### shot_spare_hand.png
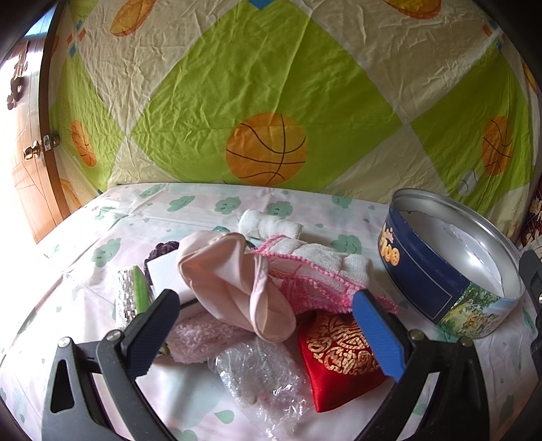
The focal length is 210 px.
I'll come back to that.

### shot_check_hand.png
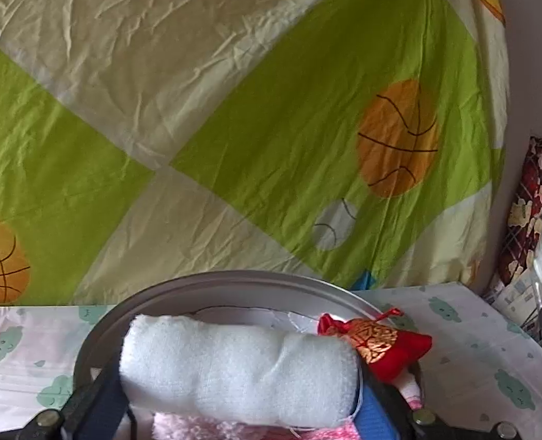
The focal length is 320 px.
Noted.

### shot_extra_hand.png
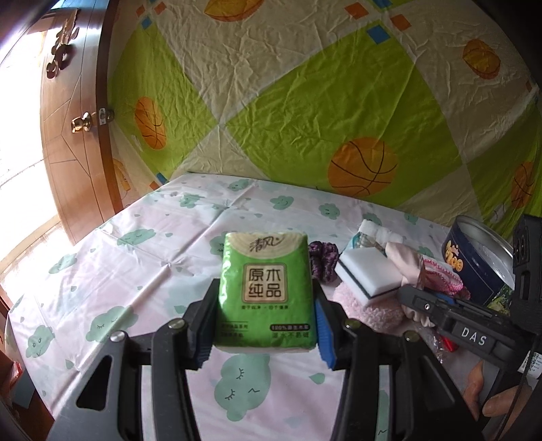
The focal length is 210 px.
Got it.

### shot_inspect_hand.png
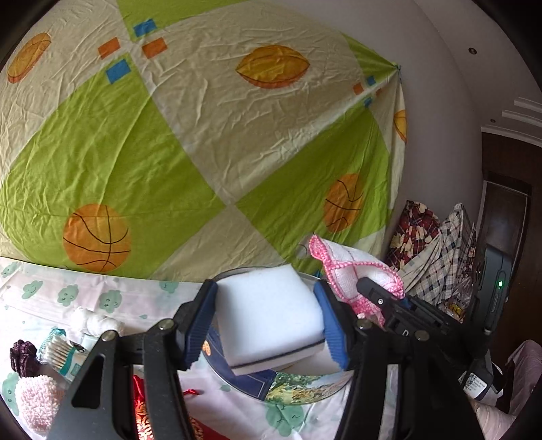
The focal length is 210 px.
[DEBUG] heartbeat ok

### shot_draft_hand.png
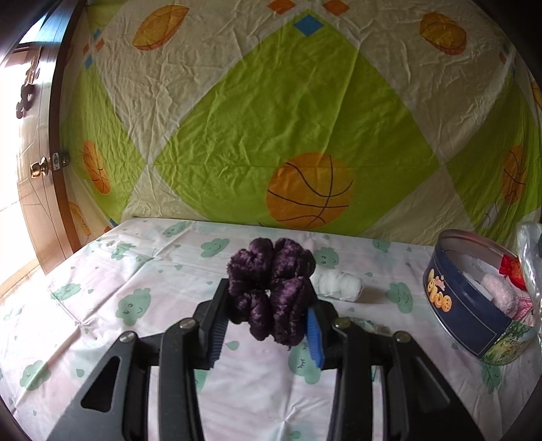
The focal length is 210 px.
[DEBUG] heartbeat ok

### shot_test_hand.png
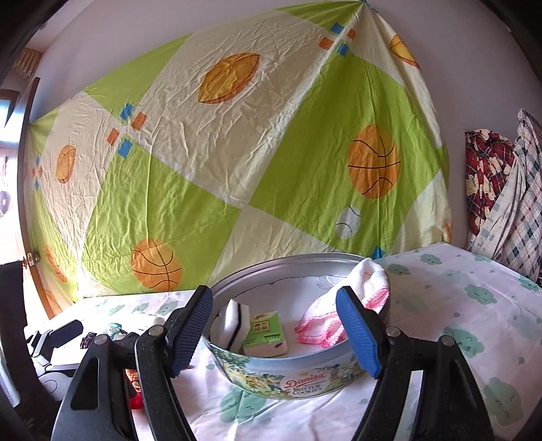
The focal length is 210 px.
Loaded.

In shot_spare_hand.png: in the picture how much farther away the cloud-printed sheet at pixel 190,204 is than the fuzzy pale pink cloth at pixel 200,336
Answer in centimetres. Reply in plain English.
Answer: The gap is 24.5 cm.
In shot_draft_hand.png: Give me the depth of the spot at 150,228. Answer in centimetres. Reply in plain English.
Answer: It's 42.2 cm away.
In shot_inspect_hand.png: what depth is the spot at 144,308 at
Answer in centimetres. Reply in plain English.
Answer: Around 28.9 cm.
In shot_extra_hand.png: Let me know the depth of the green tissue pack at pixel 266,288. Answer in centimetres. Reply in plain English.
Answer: Estimated at 9.9 cm.
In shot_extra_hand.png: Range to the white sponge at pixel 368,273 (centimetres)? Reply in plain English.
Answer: I'd estimate 17.8 cm.
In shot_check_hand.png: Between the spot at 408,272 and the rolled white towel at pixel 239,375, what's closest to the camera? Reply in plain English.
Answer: The rolled white towel at pixel 239,375, I think.
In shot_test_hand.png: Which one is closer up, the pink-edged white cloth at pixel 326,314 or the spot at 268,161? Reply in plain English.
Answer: The pink-edged white cloth at pixel 326,314 sits closer.
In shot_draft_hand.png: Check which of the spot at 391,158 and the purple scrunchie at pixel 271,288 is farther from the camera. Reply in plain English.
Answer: The spot at 391,158 is deeper.
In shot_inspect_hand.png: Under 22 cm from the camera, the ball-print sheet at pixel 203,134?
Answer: No.
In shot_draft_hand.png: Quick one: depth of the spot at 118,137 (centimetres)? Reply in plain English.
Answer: The depth is 34.8 cm.
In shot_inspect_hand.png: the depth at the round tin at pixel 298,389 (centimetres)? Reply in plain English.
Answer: It's 16.9 cm away.
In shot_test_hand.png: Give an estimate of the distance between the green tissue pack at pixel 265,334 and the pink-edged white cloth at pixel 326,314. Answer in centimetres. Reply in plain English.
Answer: That's roughly 7.7 cm.
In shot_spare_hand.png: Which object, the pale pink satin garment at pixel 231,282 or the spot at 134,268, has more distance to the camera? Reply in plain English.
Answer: The spot at 134,268 is the more distant one.
